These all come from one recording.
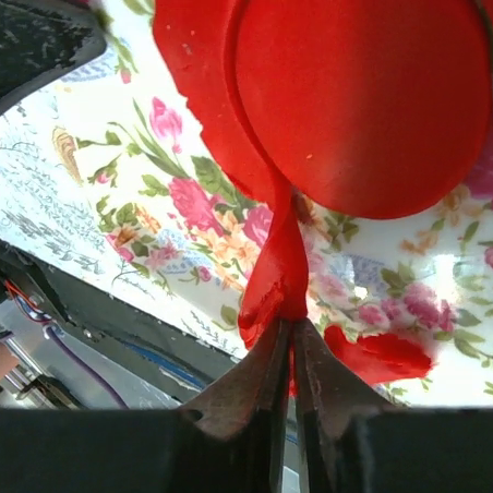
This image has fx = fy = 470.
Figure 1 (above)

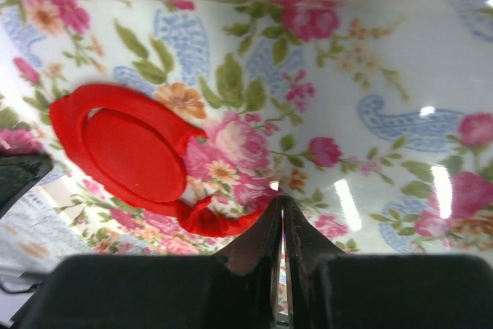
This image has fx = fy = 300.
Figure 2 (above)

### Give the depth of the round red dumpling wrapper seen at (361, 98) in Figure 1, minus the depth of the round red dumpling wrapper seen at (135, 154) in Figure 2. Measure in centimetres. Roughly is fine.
-6 cm

